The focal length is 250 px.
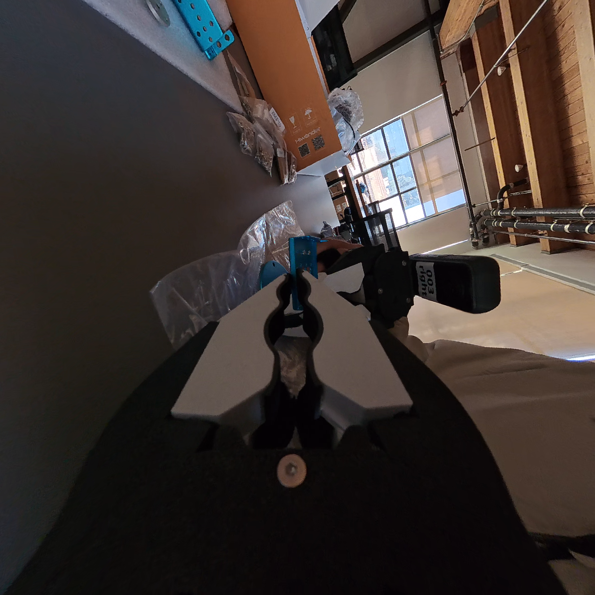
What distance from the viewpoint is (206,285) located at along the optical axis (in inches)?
5.22

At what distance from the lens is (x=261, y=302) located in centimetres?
10.5

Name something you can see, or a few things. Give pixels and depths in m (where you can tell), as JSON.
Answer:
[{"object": "disc", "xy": [270, 273]}, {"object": "blue perforated strip", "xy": [203, 22], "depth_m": 0.211}, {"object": "clear plastic bag", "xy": [206, 289]}, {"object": "orange box", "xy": [283, 80], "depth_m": 0.362}, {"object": "blue U-shaped bracket", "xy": [302, 257], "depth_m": 0.150}]

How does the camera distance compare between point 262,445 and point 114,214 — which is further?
point 262,445

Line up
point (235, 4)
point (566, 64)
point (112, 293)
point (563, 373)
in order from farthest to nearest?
point (566, 64) > point (235, 4) > point (563, 373) > point (112, 293)

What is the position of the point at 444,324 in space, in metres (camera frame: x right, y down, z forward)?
(1.959, 0.360, 3.319)

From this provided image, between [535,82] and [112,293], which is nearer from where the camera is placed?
[112,293]

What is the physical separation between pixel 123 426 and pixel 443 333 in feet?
11.98

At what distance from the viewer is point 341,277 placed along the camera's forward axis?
0.751ft

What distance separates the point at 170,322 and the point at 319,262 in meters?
0.19

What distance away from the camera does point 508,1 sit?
3219mm

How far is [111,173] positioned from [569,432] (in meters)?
0.37

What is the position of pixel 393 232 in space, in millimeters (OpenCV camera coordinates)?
(851, -574, 2208)

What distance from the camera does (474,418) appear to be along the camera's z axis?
10.02 inches

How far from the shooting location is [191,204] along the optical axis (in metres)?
0.17

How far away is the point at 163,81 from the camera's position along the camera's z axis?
17.1cm

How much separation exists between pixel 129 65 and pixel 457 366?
42.0cm

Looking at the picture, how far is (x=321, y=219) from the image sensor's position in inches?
21.15
